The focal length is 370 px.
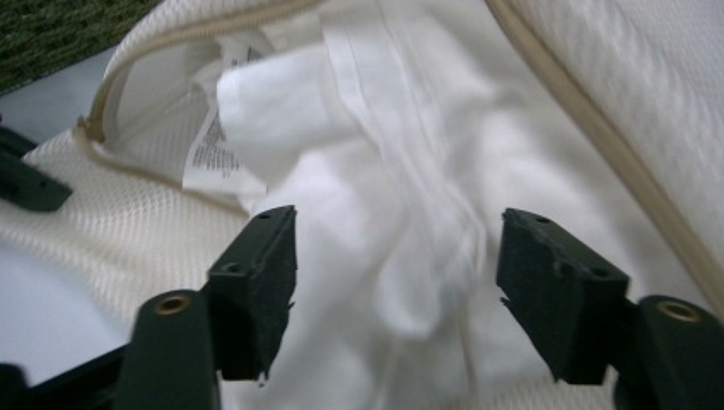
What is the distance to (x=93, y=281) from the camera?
18.8cm

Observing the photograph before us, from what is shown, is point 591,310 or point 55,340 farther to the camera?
point 55,340

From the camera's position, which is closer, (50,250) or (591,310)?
(591,310)

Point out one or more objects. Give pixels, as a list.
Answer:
- white garment (367,171)

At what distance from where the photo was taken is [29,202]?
0.203 meters

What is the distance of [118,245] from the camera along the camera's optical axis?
0.202m

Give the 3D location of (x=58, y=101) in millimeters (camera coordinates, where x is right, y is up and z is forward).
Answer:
(-217, 74, 264)

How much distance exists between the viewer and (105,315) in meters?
0.180

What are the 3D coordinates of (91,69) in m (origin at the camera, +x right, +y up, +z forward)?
(-0.207, 0.104, 0.282)

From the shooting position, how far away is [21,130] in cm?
24.9

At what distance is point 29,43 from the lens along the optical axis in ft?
0.840

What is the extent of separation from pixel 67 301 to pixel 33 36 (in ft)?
0.643

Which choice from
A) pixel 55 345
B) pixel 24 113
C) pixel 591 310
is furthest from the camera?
pixel 24 113

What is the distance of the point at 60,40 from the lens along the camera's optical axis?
10.49 inches

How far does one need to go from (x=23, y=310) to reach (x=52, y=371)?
3.9cm

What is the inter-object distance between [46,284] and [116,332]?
51 mm

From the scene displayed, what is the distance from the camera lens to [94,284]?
0.187m

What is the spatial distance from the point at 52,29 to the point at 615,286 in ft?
1.163
